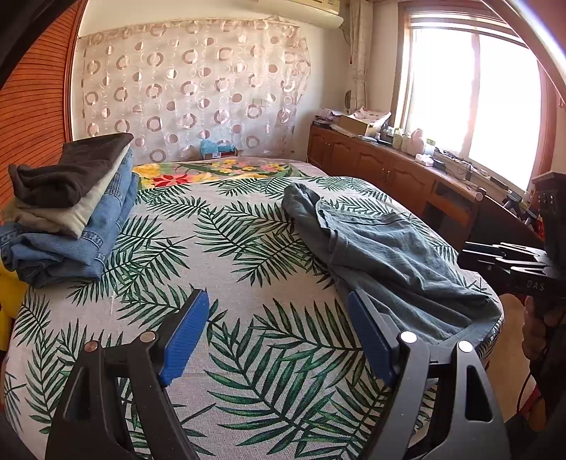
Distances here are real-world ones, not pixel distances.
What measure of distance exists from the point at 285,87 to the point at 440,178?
1.603m

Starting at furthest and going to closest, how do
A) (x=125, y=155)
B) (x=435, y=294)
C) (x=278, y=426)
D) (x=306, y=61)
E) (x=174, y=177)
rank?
(x=306, y=61) → (x=174, y=177) → (x=125, y=155) → (x=435, y=294) → (x=278, y=426)

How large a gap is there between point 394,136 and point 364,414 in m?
1.936

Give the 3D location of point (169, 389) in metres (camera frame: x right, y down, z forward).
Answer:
(-0.077, 0.108, 0.114)

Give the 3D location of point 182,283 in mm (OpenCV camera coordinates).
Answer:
(-94, 45, 198)

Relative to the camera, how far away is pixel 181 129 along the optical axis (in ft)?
5.460

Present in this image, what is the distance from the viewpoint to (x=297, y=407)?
0.118m

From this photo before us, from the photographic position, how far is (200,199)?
339 mm

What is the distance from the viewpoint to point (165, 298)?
18.0cm

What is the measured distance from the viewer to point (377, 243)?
0.850ft

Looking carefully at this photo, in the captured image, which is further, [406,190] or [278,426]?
[406,190]

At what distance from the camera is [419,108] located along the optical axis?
4.425 feet

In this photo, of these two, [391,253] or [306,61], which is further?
[306,61]

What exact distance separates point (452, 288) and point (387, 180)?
4.592ft

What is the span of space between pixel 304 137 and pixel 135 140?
1.693 meters

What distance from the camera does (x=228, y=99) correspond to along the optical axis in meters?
1.666

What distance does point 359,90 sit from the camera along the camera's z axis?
164.9 cm
